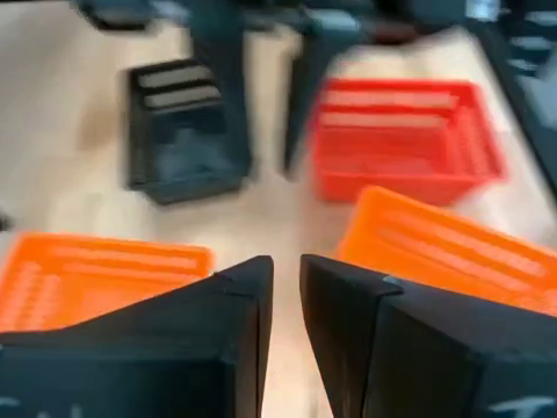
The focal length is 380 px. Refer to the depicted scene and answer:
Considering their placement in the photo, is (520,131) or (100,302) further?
(520,131)

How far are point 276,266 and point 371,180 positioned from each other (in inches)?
4.23

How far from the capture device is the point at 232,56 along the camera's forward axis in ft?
0.644

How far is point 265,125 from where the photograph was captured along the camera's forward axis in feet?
1.342

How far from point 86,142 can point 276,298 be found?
0.880ft

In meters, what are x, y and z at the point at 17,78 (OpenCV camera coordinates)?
(-0.329, -0.165, 0.448)

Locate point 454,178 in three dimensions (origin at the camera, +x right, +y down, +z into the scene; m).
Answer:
(0.138, -0.024, 0.307)

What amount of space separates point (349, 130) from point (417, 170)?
3.12 inches

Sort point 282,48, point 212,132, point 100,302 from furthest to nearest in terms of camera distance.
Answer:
point 282,48 > point 212,132 > point 100,302

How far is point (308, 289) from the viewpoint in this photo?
0.318ft

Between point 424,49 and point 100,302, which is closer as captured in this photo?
point 100,302

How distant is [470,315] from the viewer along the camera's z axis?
0.178 ft

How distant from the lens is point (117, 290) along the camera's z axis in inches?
12.30

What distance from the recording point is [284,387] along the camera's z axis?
279 millimetres

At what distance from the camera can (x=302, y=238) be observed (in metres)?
0.340

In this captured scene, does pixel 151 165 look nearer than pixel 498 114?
Yes

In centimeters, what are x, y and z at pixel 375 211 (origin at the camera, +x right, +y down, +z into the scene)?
(7.8, 0.2, 31.3)

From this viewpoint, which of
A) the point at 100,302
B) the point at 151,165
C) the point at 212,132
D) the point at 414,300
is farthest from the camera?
the point at 212,132

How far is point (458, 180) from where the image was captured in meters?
0.308

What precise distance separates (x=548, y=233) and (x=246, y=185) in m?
0.278

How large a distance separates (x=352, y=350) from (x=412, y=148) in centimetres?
35.8

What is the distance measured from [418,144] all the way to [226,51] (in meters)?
0.267

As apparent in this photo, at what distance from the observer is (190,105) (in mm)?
407
